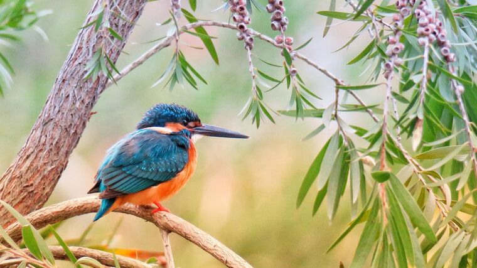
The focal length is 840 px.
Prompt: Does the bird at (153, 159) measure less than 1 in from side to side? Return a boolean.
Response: false

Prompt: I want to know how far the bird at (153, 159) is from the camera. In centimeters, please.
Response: 60.8

